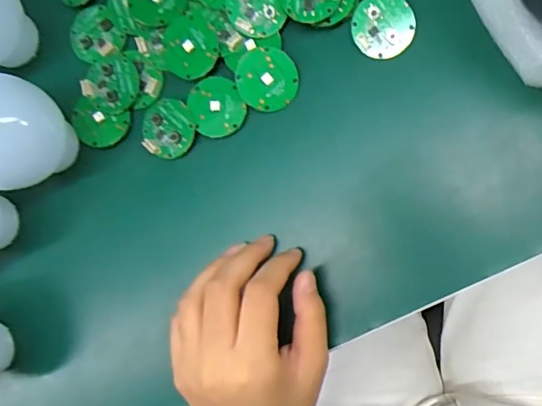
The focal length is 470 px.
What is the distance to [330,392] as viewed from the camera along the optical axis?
1.324 ft

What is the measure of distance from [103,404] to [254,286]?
0.149m

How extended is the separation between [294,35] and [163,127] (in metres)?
0.095

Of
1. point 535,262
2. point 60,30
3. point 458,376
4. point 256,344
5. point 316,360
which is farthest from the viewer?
point 458,376

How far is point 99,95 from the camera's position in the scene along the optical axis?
0.300 metres

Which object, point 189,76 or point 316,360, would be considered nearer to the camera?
point 316,360

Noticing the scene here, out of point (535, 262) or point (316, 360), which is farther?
point (535, 262)

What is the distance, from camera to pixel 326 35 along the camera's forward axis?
0.907 feet

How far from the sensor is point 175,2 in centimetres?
29.1

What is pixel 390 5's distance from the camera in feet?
0.862

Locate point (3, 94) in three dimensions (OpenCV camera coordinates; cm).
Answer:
(-13.6, -5.6, 26.5)

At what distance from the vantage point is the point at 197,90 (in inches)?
11.35

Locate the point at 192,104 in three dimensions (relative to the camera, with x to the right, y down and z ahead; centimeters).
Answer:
(-4.5, -5.8, 28.8)

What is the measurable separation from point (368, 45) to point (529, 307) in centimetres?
28.4

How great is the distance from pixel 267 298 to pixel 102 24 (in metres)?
0.200

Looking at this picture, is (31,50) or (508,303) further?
(508,303)

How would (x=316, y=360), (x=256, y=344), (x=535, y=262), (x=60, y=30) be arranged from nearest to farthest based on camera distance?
(x=256, y=344) → (x=316, y=360) → (x=60, y=30) → (x=535, y=262)

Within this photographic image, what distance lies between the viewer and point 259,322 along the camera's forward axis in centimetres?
23.1

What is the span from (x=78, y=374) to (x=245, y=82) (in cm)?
21.5

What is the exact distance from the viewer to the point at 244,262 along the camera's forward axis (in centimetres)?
25.4

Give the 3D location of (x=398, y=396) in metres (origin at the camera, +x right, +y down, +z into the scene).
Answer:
(0.121, 0.182, 0.422)

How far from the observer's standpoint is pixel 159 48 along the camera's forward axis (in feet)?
0.964

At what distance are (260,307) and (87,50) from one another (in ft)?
0.639
